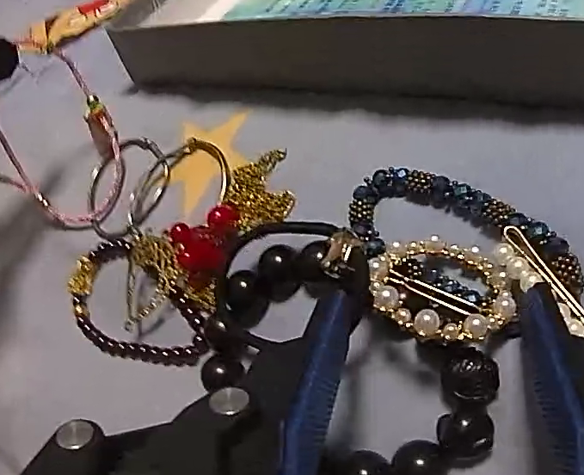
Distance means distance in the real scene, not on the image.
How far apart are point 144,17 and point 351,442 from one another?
238mm

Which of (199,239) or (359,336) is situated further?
(199,239)

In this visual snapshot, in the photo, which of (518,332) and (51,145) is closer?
(518,332)

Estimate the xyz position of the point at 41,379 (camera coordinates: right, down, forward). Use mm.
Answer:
(-109, 61, 203)

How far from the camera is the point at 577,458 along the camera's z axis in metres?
0.063

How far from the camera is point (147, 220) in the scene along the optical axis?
21.8cm

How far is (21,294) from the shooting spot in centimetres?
23.3

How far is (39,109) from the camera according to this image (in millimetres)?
304

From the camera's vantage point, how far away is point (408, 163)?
0.168 m

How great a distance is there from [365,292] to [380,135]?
64mm

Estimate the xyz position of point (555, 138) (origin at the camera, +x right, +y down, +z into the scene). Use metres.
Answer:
(0.080, -0.030, 0.146)

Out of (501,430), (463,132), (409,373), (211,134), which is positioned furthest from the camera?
(211,134)

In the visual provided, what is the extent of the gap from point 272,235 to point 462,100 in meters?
0.080

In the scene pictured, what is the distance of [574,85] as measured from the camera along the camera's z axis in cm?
13.9

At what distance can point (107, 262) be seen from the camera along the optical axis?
0.722 feet

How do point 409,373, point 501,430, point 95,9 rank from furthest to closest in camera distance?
point 95,9 > point 409,373 > point 501,430

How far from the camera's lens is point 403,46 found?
0.530 ft

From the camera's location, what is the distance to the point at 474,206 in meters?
0.147

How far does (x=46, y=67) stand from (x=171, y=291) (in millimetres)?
241

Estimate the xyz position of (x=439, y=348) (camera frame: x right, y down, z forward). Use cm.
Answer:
(3.8, 3.0, 13.6)

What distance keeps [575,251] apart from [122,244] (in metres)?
0.172

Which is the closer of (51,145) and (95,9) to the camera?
(51,145)

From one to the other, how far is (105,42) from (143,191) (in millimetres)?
159
